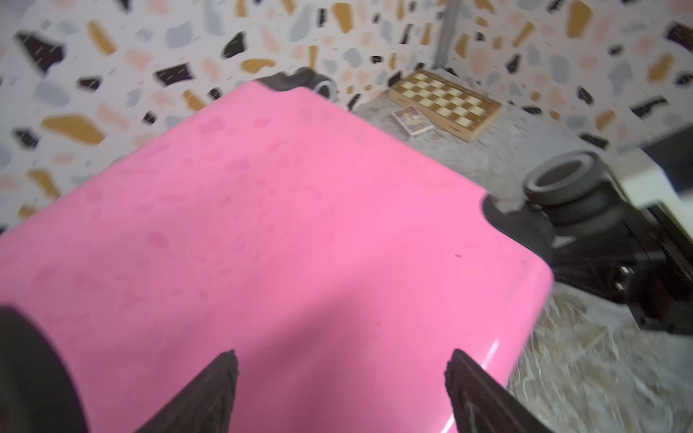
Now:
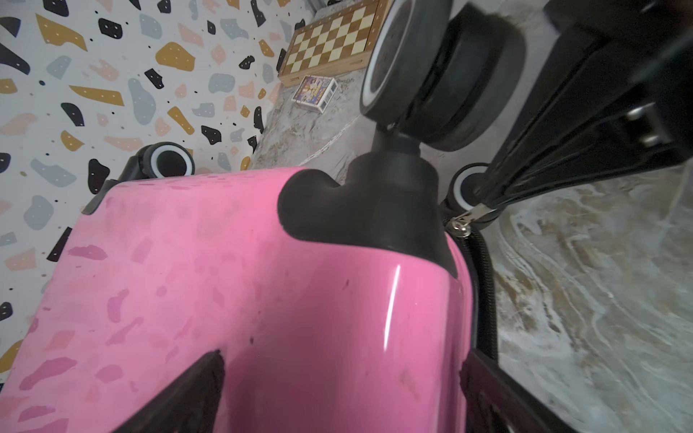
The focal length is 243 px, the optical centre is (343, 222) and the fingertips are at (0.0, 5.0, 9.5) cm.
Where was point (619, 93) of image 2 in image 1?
[625, 259]
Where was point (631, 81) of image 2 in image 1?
[634, 257]
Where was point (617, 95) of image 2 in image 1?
[624, 259]
